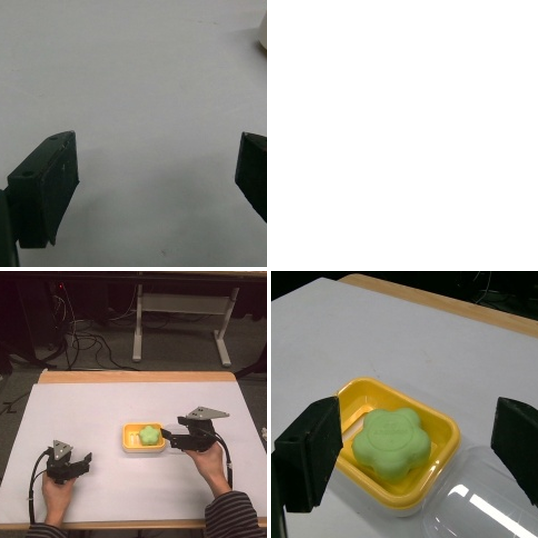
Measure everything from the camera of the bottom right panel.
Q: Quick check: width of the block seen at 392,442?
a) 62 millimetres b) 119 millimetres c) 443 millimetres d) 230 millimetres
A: a
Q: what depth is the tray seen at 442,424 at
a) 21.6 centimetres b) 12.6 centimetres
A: a
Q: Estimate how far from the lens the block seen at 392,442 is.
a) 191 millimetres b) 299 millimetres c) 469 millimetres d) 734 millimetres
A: a
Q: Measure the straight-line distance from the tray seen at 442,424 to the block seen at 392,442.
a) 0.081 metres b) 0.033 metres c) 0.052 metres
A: c
